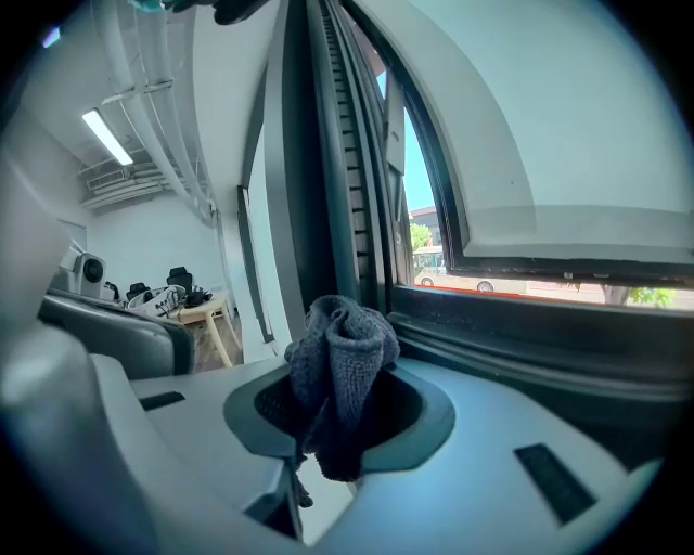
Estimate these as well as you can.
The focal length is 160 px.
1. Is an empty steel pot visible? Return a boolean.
false
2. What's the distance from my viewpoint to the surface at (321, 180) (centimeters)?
11.4 cm
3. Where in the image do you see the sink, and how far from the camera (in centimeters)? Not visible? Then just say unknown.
unknown
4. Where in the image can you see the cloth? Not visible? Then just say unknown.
(341, 358)
